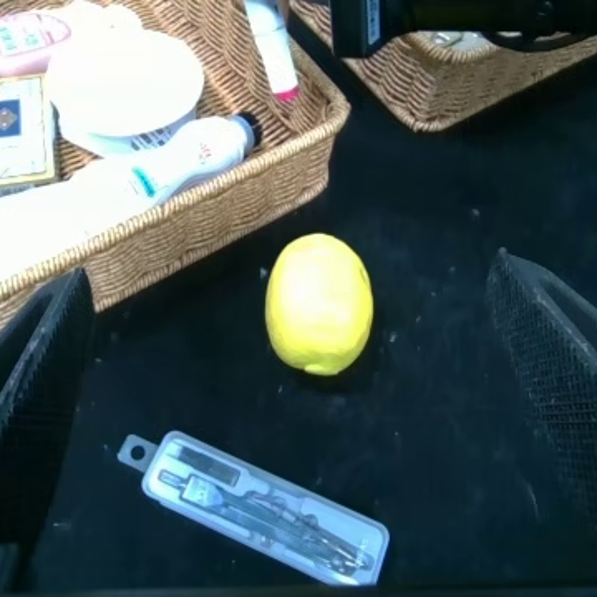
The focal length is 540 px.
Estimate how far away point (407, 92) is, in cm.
40.2
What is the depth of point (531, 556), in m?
0.28
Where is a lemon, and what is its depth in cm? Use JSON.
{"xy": [319, 304], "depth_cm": 27.9}
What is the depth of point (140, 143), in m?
0.35
